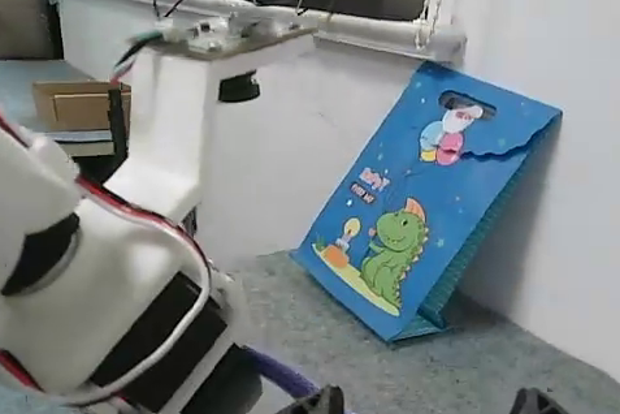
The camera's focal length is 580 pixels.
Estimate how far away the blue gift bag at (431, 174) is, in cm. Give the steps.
Actual size ~ 25.8 cm
Opposite edges: (356, 313), (482, 81)
Size in the image = sqrt((482 - 356)**2 + (313 - 81)**2) = 264 px
Distance from the camera = focal length * actual size / size in the image = 580 * 25.8 / 264 = 56.7 cm
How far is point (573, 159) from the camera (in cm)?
51.7
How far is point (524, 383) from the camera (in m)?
0.511
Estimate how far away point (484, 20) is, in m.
0.570
